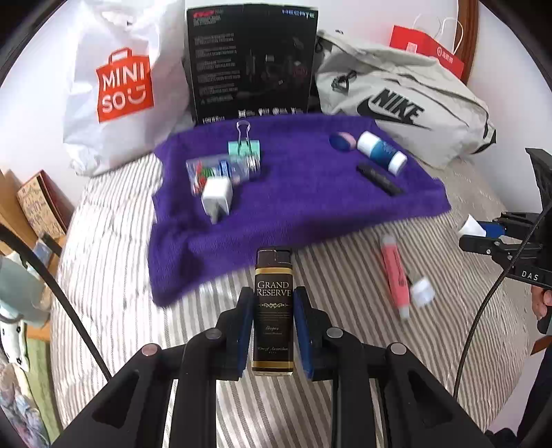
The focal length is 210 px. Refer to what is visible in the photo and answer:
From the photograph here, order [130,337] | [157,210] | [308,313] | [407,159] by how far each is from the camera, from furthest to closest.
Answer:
[407,159] → [157,210] → [130,337] → [308,313]

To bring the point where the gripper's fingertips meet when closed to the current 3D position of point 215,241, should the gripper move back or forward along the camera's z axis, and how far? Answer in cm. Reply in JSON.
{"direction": "forward", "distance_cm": 2.9}

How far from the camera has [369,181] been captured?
0.839 feet

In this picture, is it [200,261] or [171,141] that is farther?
[171,141]

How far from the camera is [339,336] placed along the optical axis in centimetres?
7.4

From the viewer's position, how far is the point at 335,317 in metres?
0.163

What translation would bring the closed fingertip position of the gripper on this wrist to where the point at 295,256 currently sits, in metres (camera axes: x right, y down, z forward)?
(0.021, -0.019, 0.065)

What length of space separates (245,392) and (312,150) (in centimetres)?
30.6

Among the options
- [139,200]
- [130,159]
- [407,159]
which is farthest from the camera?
[130,159]

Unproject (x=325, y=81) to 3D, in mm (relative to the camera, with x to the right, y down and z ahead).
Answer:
(100, -301, 314)

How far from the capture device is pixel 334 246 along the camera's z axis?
0.203 meters

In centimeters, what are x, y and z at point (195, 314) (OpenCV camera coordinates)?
(-6.5, 6.3, 16.1)

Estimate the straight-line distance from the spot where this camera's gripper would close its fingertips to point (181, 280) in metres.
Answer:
0.074

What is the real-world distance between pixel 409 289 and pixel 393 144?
234mm

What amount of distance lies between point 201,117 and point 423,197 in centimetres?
36.6

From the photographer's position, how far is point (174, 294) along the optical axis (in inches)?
5.98

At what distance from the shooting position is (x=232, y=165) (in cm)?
21.7

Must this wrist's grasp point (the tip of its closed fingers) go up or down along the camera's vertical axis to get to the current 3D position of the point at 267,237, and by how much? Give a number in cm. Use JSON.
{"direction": "up", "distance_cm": 3.6}

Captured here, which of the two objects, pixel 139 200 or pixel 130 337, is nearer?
pixel 130 337

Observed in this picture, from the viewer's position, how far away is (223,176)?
218mm

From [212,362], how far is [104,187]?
33.4cm

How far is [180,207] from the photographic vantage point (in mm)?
189

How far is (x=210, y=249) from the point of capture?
16.1cm

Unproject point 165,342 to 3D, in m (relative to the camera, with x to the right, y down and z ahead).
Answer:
(-0.089, 0.086, 0.145)

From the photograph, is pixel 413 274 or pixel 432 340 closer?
pixel 432 340

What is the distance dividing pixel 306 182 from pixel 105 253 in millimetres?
257

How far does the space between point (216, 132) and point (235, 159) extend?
97 mm
